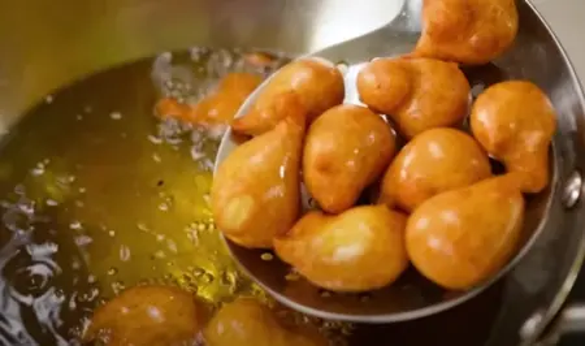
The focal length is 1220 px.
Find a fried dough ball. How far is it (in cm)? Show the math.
Location: (260, 186)
Opposite edges: (235, 242), (298, 115)
Size in pixels = √((298 - 235)² + (242 - 115)²) = 142 px
Actual size ≈ 4.8 cm
Depth = focal length × actual size / size in pixels = 1220 × 4.8 / 142 = 41.2 cm
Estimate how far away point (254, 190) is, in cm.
40.8
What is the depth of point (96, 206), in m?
0.512
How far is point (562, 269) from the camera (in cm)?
42.5
